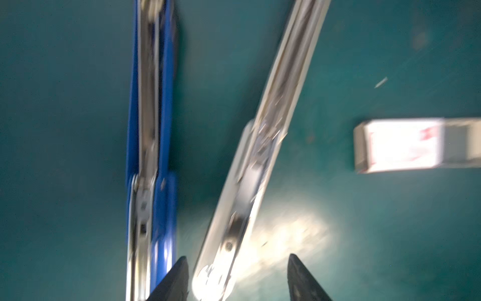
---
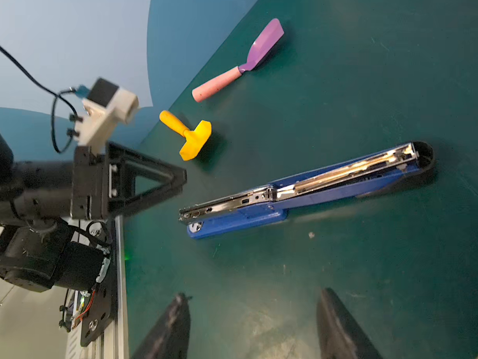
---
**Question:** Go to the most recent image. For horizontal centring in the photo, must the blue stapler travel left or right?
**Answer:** left

